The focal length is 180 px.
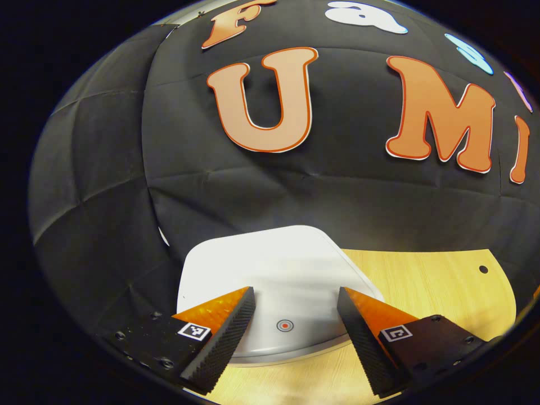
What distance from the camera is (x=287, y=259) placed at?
0.782 ft

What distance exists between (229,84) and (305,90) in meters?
0.234

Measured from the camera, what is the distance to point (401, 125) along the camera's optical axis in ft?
1.008

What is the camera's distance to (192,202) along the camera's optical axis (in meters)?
0.667

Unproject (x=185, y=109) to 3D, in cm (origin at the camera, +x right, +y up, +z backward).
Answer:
(-30.4, 35.7, -49.2)

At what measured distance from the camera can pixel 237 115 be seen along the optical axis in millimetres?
464

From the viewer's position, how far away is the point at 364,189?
1.475ft

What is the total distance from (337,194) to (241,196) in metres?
0.324

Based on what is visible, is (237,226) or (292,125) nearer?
(292,125)

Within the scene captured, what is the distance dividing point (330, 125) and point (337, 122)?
20 millimetres

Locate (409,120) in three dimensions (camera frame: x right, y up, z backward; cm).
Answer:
(32.1, 23.0, -29.1)

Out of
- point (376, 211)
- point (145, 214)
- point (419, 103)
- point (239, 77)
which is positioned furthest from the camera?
point (145, 214)

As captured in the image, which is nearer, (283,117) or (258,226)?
(283,117)

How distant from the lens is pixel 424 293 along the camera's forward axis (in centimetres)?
34.5

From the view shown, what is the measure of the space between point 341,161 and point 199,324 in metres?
0.469

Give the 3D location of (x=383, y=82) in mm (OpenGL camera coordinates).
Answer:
(249, 329, -268)

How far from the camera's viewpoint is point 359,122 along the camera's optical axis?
0.355 m

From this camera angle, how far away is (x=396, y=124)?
1.029ft

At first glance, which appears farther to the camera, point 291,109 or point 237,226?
point 237,226

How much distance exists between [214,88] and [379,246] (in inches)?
32.89

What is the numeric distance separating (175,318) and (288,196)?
0.513 meters

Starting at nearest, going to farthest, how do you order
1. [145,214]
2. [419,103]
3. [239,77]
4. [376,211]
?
1. [419,103]
2. [239,77]
3. [376,211]
4. [145,214]

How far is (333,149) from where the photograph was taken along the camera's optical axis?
1.389 ft
